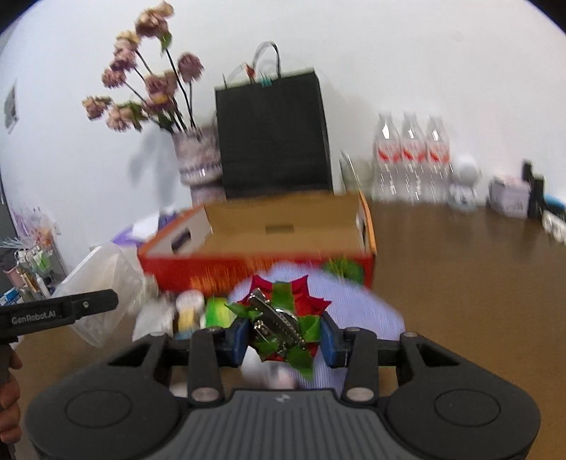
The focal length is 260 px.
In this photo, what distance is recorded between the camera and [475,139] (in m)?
0.495

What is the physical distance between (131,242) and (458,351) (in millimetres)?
515

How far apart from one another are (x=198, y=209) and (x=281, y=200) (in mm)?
174

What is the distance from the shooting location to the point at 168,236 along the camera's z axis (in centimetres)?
42.4

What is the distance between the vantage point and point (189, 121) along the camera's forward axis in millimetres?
633

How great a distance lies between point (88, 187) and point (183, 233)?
0.895 m

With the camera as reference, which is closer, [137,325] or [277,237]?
[137,325]

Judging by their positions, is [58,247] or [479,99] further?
[58,247]

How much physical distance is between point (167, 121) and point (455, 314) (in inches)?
28.71

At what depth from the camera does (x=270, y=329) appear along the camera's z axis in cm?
12.4

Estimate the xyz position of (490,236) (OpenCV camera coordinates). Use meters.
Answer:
(0.406, -0.037, 0.400)

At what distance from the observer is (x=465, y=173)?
1.607 feet

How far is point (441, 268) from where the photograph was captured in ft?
1.128

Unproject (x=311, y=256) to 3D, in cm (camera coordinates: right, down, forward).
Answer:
(3.0, 0.1, 28.8)

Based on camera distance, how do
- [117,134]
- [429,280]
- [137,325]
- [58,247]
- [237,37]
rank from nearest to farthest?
[137,325] → [429,280] → [237,37] → [117,134] → [58,247]

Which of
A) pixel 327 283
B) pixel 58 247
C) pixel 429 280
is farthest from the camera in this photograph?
pixel 58 247

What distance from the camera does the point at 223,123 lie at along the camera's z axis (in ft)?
1.823

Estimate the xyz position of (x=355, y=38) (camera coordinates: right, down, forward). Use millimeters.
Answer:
(173, -530, 460)

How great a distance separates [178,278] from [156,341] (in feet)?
0.935

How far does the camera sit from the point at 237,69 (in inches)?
22.58

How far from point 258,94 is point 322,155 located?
0.206 metres

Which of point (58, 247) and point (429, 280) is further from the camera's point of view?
point (58, 247)

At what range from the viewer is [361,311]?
0.215 meters
